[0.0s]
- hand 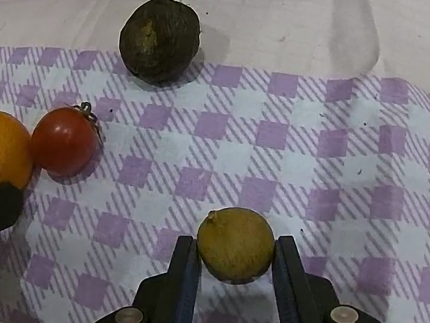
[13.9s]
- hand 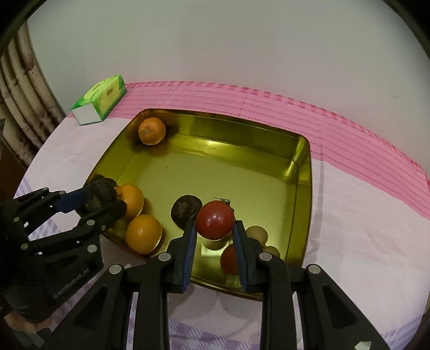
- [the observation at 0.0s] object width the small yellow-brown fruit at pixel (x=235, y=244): 2.5 centimeters
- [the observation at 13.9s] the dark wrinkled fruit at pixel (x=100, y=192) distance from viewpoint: 12.8 centimeters
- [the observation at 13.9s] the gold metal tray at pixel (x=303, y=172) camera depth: 16.8 centimeters
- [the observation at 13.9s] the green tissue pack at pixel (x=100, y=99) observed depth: 27.8 centimeters
